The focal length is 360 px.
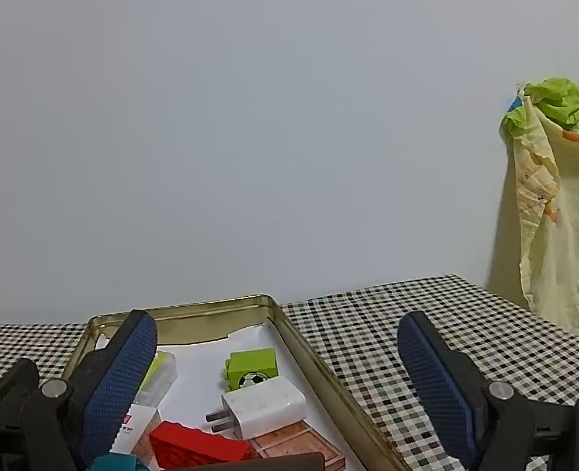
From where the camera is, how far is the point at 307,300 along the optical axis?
46.6 centimetres

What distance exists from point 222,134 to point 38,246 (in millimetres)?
265

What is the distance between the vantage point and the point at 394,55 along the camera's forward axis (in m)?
0.421

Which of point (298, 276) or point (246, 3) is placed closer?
point (246, 3)

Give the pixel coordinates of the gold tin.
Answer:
(330, 376)

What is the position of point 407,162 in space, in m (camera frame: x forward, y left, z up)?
(0.463, -0.160, 0.097)

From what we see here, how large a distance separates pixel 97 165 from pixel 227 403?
0.301 metres

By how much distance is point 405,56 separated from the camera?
42.5 centimetres

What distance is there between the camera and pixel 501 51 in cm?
46.9

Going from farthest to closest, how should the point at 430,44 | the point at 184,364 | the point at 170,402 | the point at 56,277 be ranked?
the point at 430,44 → the point at 56,277 → the point at 184,364 → the point at 170,402

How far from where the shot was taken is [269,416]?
193mm

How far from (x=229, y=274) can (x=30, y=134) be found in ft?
0.981

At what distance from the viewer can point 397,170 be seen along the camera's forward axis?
46.2 cm

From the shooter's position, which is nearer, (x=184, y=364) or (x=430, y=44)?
(x=184, y=364)

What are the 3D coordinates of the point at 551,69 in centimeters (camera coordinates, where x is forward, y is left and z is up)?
(50.9, -52.1, 31.1)

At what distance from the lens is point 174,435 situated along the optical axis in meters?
0.173

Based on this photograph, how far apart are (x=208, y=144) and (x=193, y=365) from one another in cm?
23.8

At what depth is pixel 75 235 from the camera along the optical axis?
36.9 centimetres
